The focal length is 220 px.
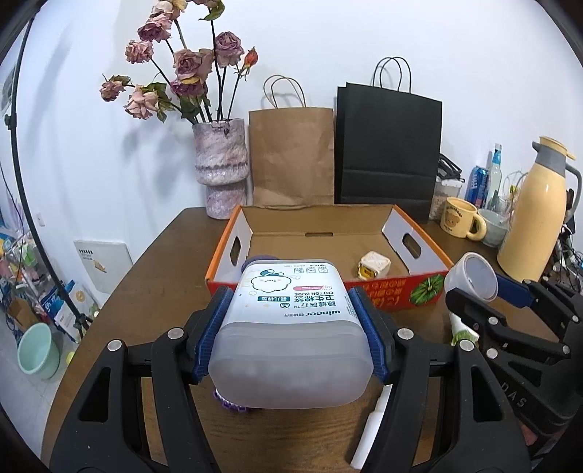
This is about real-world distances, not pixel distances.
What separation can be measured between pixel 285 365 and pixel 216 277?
207mm

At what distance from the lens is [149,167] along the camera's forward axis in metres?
0.57

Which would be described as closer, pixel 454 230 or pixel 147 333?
pixel 147 333

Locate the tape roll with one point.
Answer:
(472, 277)

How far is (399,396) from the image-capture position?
0.04 meters

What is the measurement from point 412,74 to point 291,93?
345 millimetres

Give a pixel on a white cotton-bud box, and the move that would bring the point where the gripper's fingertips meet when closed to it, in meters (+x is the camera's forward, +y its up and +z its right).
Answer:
(292, 328), offset (-0.053, -0.001, 0.001)

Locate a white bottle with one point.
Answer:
(372, 433)

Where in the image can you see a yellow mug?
[460, 218]

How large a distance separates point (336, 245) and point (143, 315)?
0.36 meters

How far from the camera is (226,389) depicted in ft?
0.23

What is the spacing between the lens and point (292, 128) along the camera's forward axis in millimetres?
480

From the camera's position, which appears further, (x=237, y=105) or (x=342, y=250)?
(x=237, y=105)

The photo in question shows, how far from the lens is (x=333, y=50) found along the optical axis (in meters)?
0.42

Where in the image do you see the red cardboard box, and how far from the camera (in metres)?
[386, 291], 0.251 metres

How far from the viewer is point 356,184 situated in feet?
1.58

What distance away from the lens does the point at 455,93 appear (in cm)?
43.8

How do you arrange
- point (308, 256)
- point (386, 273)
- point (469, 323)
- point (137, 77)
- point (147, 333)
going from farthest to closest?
point (137, 77)
point (308, 256)
point (386, 273)
point (147, 333)
point (469, 323)

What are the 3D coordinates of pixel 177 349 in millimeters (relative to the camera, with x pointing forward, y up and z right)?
(63, -41, -39)

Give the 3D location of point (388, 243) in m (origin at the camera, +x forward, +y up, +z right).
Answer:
(0.430, -0.026, 0.202)

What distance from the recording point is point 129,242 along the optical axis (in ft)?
2.32

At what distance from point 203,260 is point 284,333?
0.35 m
